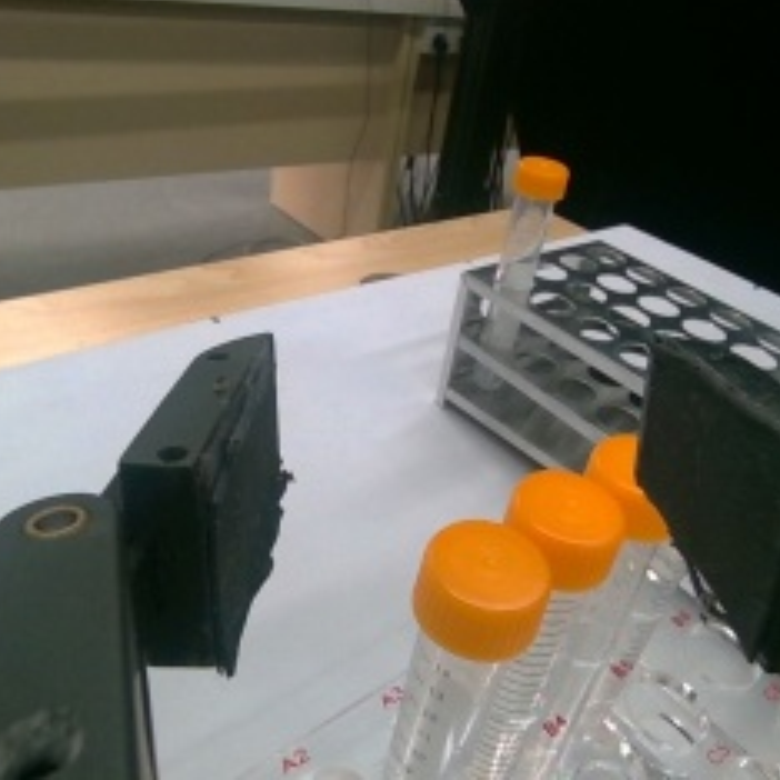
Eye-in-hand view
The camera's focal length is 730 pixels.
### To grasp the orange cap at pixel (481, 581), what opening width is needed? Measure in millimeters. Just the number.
19

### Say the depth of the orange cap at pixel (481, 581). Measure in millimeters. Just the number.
111

